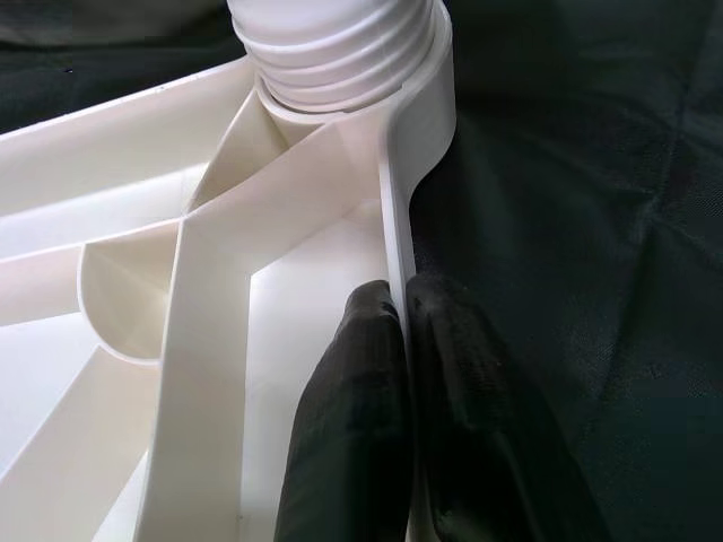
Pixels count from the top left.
**Question:** What's the camera depth reading for point (94,245), in cm? Return JSON.
**Answer:** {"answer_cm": 14.5}

**Question:** Does point (332,262) appear closer to the camera than point (376,89) in this picture? Return JSON.
**Answer:** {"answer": false}

**Question:** From where this photo was taken, how far away is point (163,227), in cm? Return JSON.
**Answer:** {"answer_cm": 13.7}

**Question:** Does point (655,69) lie beyond 10 cm of the camera? Return JSON.
**Answer:** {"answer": true}

**Question:** What is the depth value of point (557,252), in cm? Return JSON.
**Answer:** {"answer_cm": 13.0}

**Question:** What's the z-distance of point (111,352) from the camera, in cm? Return JSON.
**Answer:** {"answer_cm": 13.0}

